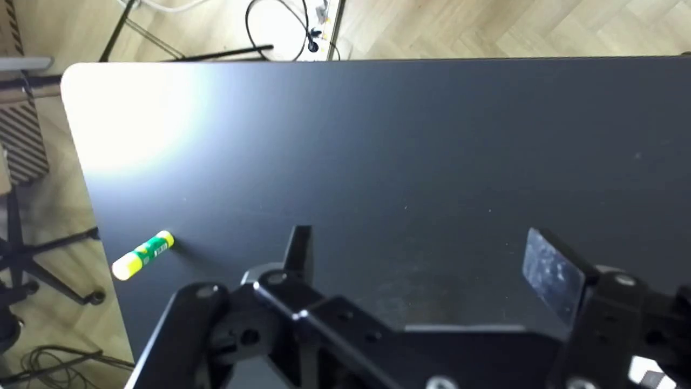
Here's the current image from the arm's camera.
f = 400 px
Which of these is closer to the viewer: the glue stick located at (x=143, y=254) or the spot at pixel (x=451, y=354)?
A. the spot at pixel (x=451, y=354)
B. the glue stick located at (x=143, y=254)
A
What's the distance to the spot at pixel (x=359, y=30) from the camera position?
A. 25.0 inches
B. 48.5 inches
B
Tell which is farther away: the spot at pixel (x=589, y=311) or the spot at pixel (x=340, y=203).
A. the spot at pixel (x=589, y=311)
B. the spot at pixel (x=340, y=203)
B
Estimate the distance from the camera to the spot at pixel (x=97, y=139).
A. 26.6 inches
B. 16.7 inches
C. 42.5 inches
A
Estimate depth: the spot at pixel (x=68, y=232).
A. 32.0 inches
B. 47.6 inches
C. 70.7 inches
C
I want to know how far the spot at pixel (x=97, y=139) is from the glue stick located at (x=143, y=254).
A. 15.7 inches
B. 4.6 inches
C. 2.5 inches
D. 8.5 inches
D
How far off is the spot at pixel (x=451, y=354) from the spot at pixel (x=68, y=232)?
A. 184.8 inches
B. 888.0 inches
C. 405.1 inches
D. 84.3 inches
D
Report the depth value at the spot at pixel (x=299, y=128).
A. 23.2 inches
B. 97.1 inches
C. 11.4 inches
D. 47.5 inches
A
